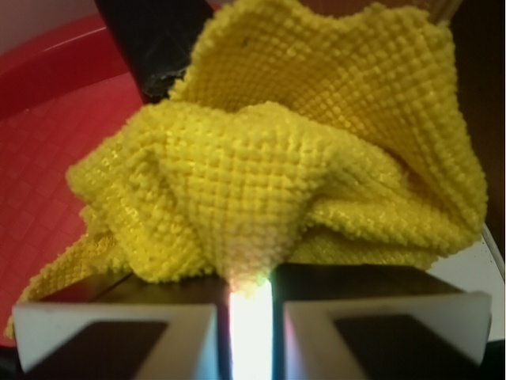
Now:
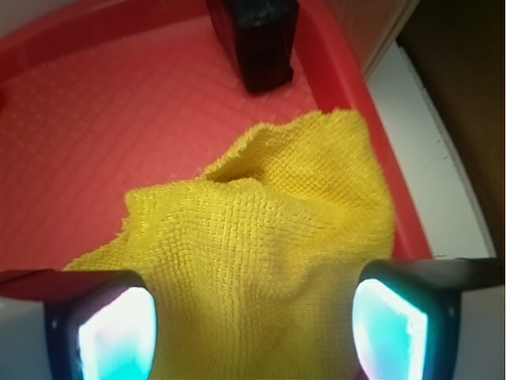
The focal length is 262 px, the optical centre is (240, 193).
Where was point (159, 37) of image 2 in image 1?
[77, 104]
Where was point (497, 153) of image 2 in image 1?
out of view
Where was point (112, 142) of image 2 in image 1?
[13, 259]
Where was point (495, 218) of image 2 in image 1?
out of view
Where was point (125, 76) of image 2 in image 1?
[31, 161]
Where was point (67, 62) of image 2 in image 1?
out of view
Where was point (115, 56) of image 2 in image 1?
[20, 135]
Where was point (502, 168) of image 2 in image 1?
out of view
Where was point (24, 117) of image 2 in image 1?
out of view
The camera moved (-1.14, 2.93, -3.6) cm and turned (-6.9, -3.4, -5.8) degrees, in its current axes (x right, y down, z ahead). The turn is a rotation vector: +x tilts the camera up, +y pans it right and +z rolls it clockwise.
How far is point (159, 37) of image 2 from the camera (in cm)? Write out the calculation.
Match in image 1: (77, 104)
Lens distortion: too large to triangulate
Depth ≈ 13.5 cm
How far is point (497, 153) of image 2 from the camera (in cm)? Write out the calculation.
Match in image 1: out of view, so can't triangulate
Depth ≈ 10.6 cm
